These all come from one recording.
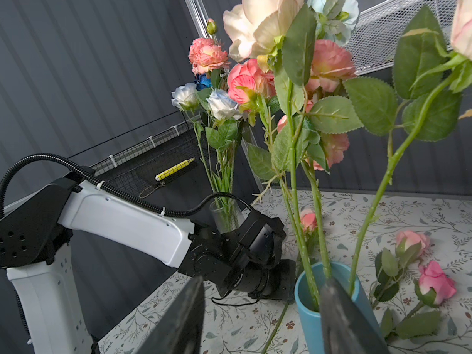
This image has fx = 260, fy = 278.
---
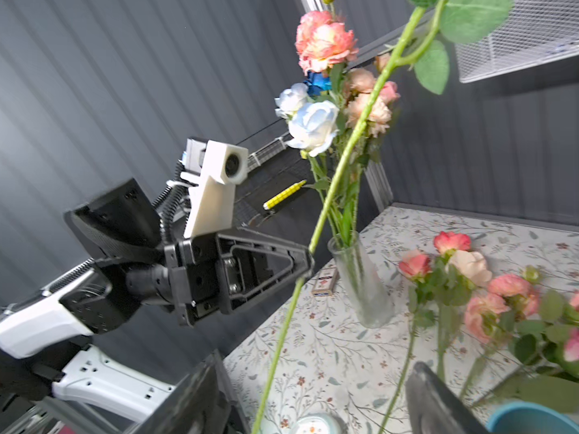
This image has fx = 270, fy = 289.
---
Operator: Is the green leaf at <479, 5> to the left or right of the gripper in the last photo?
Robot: Right.
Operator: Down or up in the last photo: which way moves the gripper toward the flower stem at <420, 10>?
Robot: Up.
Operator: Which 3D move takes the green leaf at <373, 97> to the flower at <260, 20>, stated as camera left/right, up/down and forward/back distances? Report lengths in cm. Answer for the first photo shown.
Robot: Left 8.2 centimeters, up 6.7 centimeters, forward 3.5 centimeters.
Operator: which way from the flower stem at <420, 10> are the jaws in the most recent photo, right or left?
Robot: Left.
